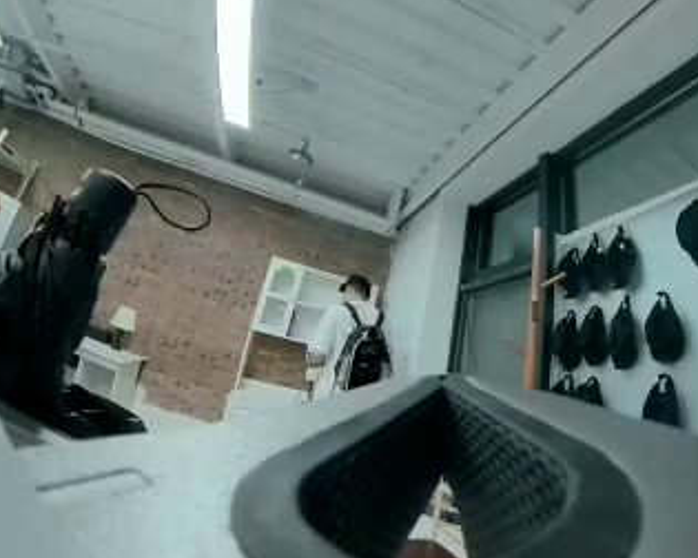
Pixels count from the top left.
Query: From where the camera is, is pixel (665, 162) the more distant one compared to pixel (331, 302)?
1. Yes 2. No
Result: 2
Query: From where the camera is, is pixel (411, 178) the more distant one compared to pixel (685, 120)?
1. Yes 2. No
Result: 1
Query: How much distance lies between pixel (665, 162) and pixel (169, 100), point to point?
1. 5.4 metres 2. 1.9 metres 3. 3.8 metres 4. 2.7 metres
Result: 3
Query: For this image, determine the depth of pixel (182, 399).
1. 3.1 metres 2. 1.0 metres 3. 0.6 metres 4. 1.8 metres
Result: 1
Query: Let me know the depth of pixel (180, 235).
1. 13.9 metres 2. 3.3 metres 3. 1.6 metres 4. 6.8 metres
Result: 2
